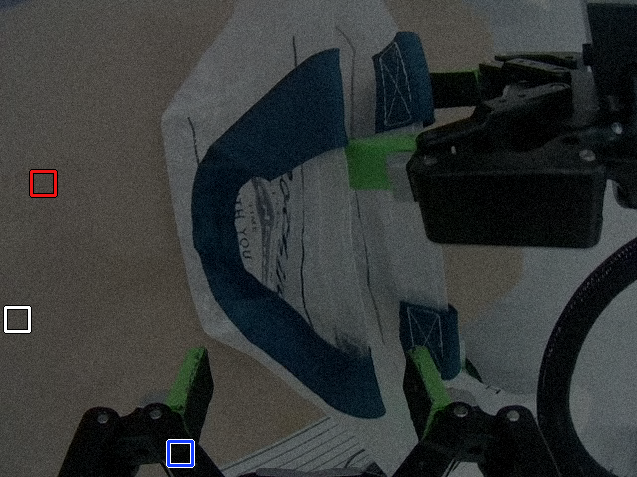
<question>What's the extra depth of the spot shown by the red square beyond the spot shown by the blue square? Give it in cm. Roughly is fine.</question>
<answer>20</answer>
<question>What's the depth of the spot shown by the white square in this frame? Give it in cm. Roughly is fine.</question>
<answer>27</answer>
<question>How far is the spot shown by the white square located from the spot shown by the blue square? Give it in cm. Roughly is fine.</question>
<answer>34</answer>
